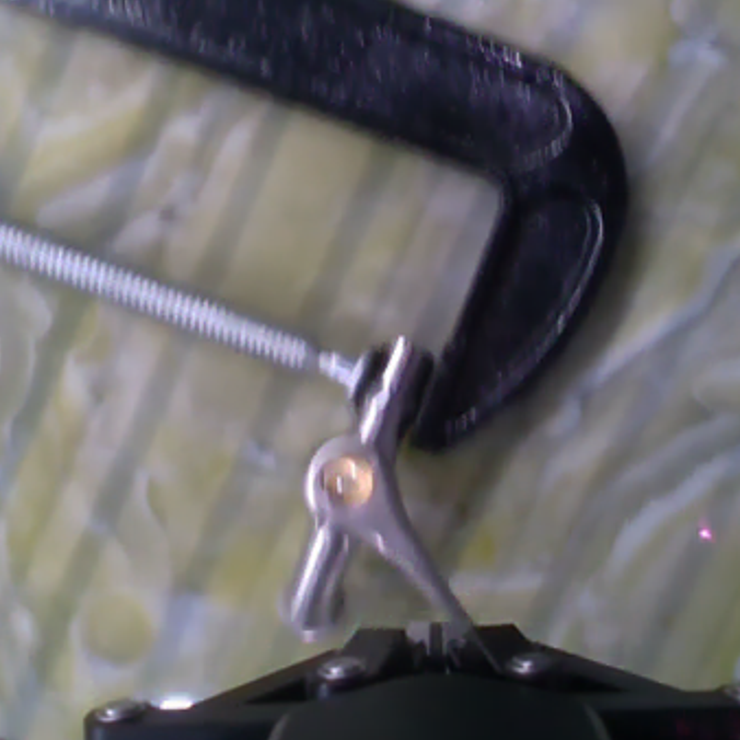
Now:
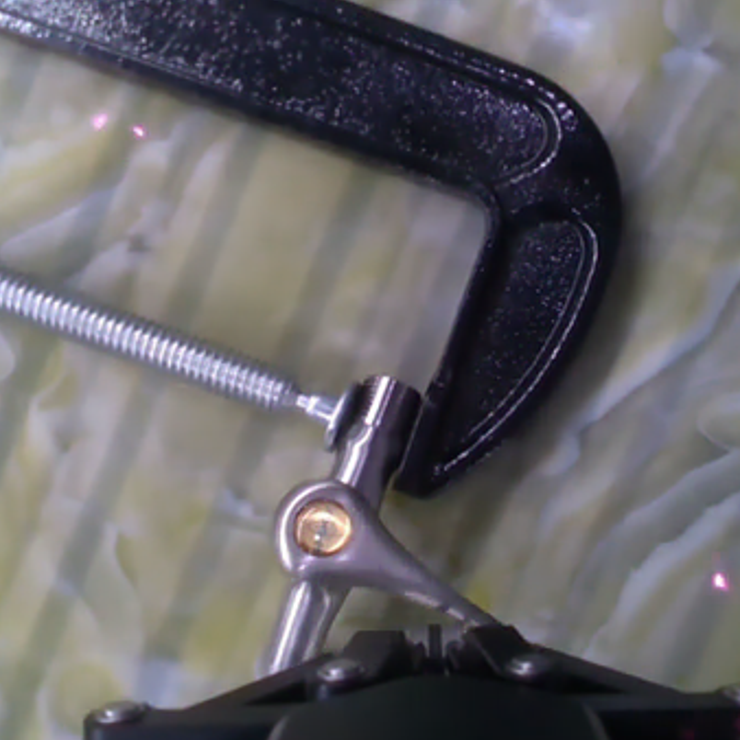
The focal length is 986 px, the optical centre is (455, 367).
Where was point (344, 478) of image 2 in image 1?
[363, 435]
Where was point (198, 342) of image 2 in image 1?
[224, 306]
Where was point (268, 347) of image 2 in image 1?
[291, 311]
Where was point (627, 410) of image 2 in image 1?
[626, 377]
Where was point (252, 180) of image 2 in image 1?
[278, 156]
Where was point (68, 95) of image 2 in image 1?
[102, 72]
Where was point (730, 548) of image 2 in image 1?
[717, 503]
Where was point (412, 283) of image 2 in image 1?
[428, 254]
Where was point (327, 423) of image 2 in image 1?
[347, 383]
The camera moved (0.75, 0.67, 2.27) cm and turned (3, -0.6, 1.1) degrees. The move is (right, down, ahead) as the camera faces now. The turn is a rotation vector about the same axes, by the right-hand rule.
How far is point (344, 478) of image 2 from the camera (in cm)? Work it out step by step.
Match in image 1: (363, 435)
Lens distortion: small
Without the rotation = (363, 435) rotated by (-3, 0.6, -1.1) degrees = (375, 489)
Parallax in x = 375 - 344 = 31 px
Pixels from centre = 375 - 455 = -80 px
Depth = (focal length * move right - pixels from centre * move ahead) / parallax = (986 * 0.75 - (-80) * 2.27) / 31 = (739.5 - (-181.6)) / 31 = 921.1 / 31 = 29.7 cm
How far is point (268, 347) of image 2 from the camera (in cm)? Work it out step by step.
Match in image 1: (291, 311)
Lens distortion: small
Without the rotation = (291, 311) rotated by (-3, 0.6, -1.1) degrees = (301, 366)
Parallax in x = 301 - 268 = 33 px
Pixels from centre = 301 - 455 = -154 px
Depth = (focal length * move right - pixels from centre * move ahead) / parallax = (986 * 0.75 - (-154) * 2.27) / 33 = (739.5 - (-349.58)) / 33 = 1089.08 / 33 = 33.0 cm
